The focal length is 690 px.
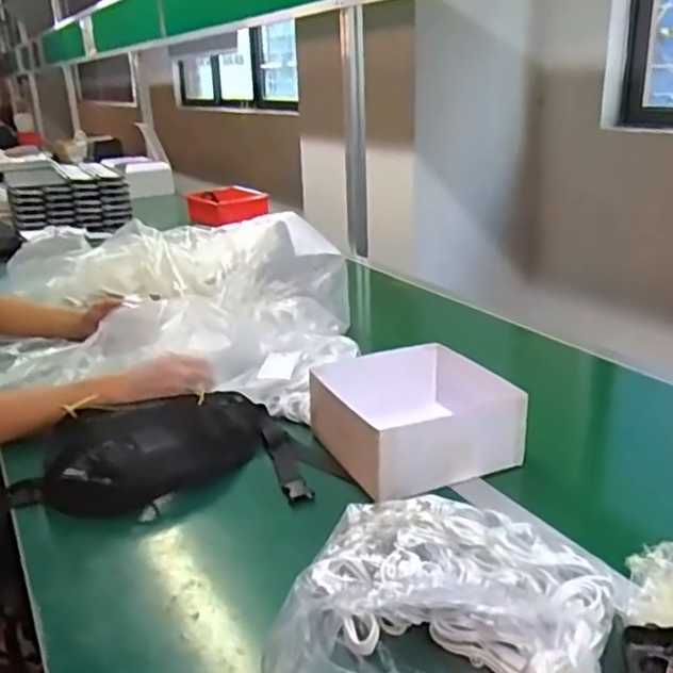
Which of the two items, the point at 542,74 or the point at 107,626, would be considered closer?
the point at 107,626

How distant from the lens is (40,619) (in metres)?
0.64

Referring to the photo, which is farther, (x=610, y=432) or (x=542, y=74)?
(x=610, y=432)

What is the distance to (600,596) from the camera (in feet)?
1.88

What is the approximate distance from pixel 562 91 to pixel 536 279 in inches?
27.46

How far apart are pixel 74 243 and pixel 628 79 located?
1.65m

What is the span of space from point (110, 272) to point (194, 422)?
0.71m

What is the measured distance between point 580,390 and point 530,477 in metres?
0.37

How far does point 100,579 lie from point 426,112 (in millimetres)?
1719

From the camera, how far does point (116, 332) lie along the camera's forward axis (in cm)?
113.8

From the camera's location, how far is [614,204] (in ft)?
7.95

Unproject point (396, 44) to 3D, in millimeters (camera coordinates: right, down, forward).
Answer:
(165, -800, 1901)

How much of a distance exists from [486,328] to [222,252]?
1.28m

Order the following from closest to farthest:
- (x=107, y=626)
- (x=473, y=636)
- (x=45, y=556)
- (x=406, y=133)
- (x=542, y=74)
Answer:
(x=473, y=636)
(x=107, y=626)
(x=45, y=556)
(x=406, y=133)
(x=542, y=74)

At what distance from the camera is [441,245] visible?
2.26 metres

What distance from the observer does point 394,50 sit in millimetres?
1908

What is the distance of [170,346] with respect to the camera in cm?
99.8

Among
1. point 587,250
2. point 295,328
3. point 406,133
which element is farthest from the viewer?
point 587,250

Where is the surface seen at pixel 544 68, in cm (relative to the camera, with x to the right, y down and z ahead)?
(68.5, -88.1, 228.7)

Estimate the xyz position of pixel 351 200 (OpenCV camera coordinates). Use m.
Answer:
(0.041, -0.359, 1.837)

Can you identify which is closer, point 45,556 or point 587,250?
point 45,556

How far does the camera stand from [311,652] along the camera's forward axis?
22.61 inches

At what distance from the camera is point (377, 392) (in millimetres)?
988
